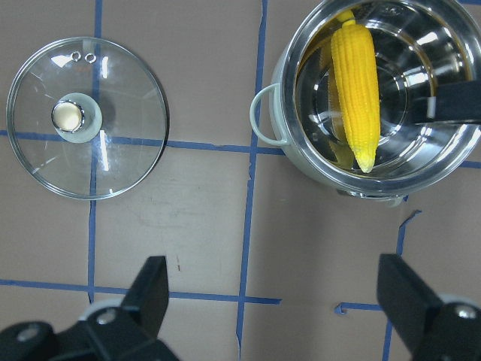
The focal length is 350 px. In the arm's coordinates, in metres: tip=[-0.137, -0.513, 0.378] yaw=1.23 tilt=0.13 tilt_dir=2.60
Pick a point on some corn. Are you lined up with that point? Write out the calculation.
Corn: pixel (351, 43)
Where the gripper would land: (254, 185)
Error right in the image ≈ 0.118 m
Error up in the image ≈ 0.180 m
Image right, in the arm's axes = (cos(yaw), sin(yaw)) = (cos(1.23), sin(1.23)) = (0.334, 0.942)
Image up, in the arm's axes = (-sin(yaw), cos(yaw)) = (-0.942, 0.334)
Move = error right · image right + error up · image up = 0.118 · (0.334, 0.942) + 0.180 · (-0.942, 0.334) = (-0.130, 0.171) m
Goal = tip + move = (-0.137, -0.513) + (-0.130, 0.171) = (-0.267, -0.342) m
Distance to move = √((-0.130)² + 0.171²) = 0.215 m
Lined up (within 0.02 m)? 0.215 ≥ 0.02, so no
